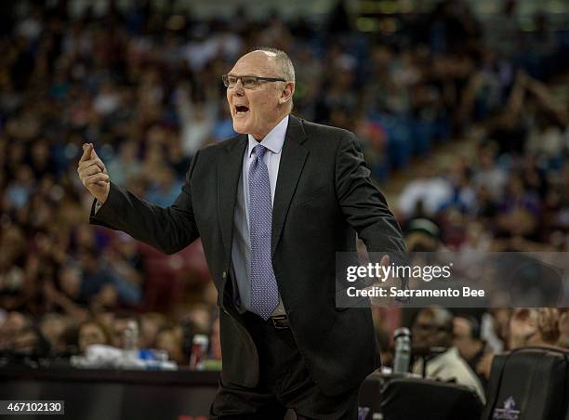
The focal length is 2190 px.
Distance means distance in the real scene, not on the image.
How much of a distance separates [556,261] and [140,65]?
20.3 m

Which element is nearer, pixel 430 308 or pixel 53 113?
pixel 430 308

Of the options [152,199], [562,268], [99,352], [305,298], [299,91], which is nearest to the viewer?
[305,298]

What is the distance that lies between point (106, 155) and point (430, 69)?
16.3ft

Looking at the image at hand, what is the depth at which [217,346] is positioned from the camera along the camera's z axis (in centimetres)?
1289

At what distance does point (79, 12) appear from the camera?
33344mm

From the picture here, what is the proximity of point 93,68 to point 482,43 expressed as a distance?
17.4ft

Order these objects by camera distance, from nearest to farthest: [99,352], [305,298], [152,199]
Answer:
[305,298] < [99,352] < [152,199]

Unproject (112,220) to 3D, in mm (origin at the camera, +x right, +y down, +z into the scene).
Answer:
(-580, 36, 7367)

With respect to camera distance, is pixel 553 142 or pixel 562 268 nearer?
pixel 562 268

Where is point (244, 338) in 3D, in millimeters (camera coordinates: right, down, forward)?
(-131, 428, 7285)

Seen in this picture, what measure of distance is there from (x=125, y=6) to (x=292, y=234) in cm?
2660

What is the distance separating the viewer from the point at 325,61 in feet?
95.0

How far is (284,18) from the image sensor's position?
109 feet

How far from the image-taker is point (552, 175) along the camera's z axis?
74.8ft

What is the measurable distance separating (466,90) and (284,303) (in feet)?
67.0

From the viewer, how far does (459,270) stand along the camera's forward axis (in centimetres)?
830

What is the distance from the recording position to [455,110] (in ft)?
90.4

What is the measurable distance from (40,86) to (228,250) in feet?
72.8

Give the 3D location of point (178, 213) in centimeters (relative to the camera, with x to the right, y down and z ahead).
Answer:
(-38, 1, 780)

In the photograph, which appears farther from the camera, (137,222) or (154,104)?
(154,104)

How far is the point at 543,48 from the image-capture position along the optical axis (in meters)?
29.1

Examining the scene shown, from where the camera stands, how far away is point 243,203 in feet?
24.7
